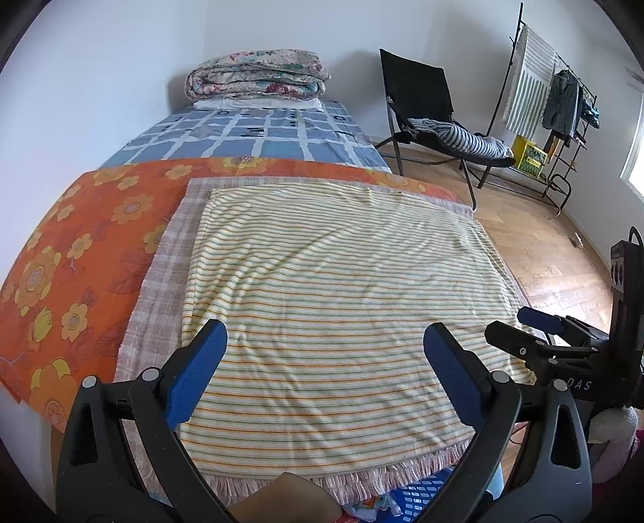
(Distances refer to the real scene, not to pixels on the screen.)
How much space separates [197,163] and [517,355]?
0.669 meters

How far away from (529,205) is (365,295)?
227.4 centimetres

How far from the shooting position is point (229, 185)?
43.1 centimetres

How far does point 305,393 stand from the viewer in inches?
8.52

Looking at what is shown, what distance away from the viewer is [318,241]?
365mm

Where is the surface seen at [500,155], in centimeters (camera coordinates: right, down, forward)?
(86.6, -48.0, 91.4)

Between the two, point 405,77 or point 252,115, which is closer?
point 252,115

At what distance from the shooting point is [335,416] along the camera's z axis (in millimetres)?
204

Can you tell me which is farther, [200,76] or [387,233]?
[200,76]

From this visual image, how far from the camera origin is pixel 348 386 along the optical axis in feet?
0.746

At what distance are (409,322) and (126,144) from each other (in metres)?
1.114

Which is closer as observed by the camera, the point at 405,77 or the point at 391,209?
the point at 391,209

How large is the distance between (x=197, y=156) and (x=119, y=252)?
16.16 inches

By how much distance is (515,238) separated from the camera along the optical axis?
1.151 m

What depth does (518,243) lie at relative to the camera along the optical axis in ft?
3.669

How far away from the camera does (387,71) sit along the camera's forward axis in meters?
1.214

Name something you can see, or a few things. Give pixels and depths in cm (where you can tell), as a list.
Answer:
- striped cloth (330, 290): 31.0 cm
- bed (242, 137): 73.8 cm
- basket (423, 493)

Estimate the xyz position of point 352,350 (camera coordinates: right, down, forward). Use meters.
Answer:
(0.033, 0.106, 0.258)
